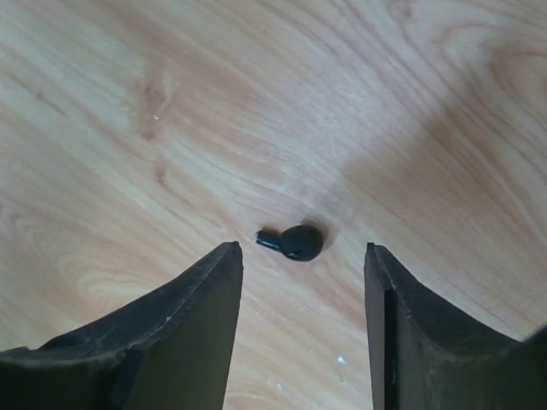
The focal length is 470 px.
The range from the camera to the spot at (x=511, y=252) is 16 centimetres.
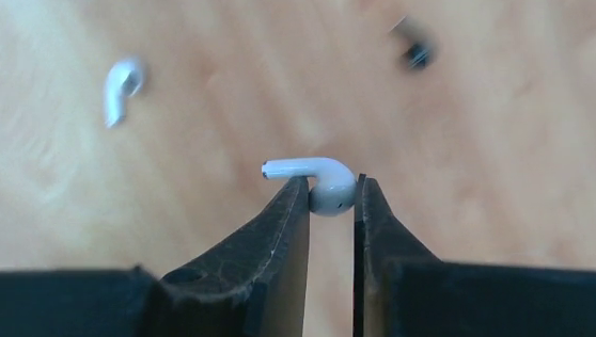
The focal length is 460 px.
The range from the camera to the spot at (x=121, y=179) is 24 centimetres.
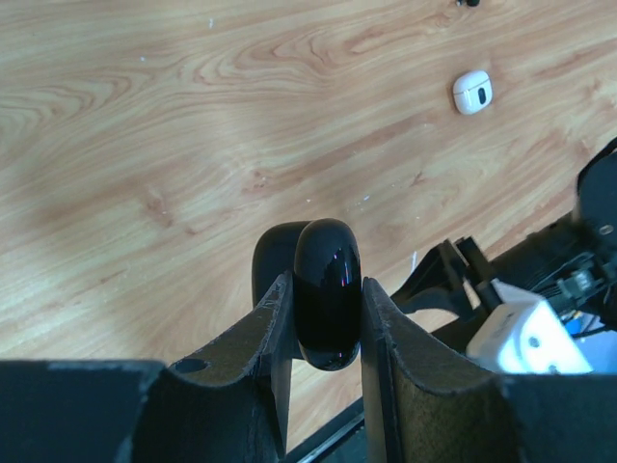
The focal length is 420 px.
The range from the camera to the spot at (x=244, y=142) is 38 centimetres.
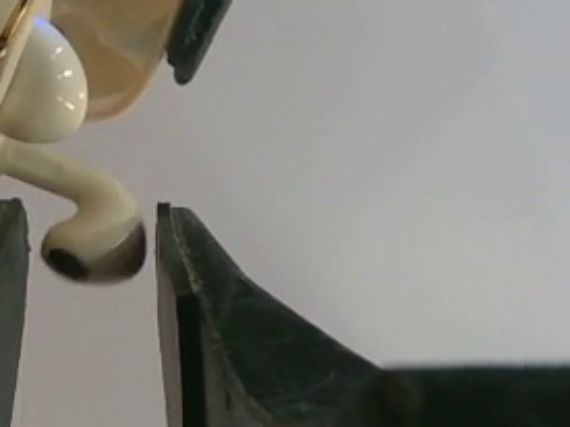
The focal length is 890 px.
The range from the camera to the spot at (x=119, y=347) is 57 centimetres.
